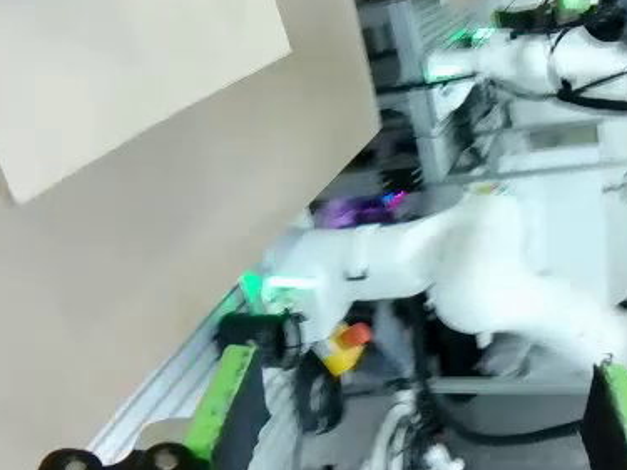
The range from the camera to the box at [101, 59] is 0.362 m.
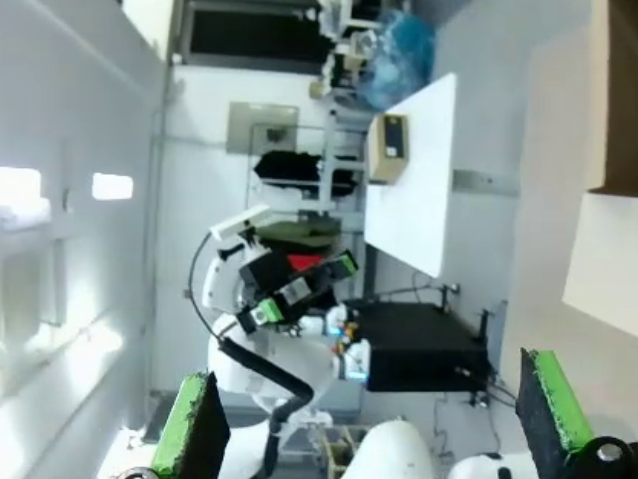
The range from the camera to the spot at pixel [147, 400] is 4.429 m.
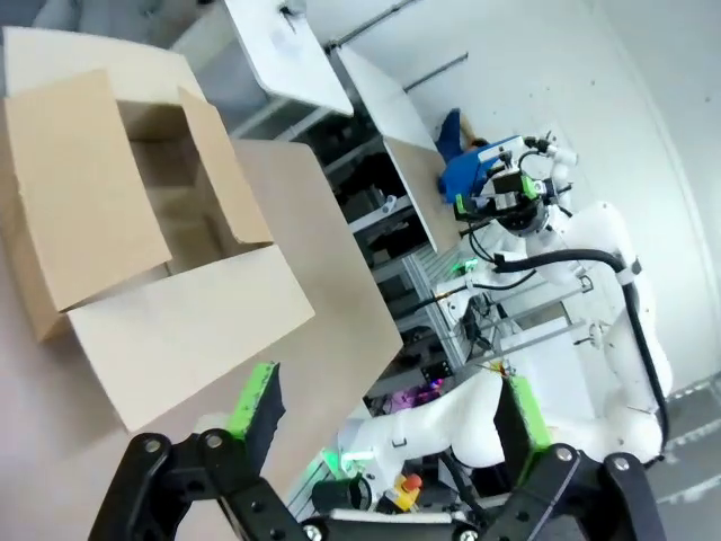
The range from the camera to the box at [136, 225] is 0.348 m.
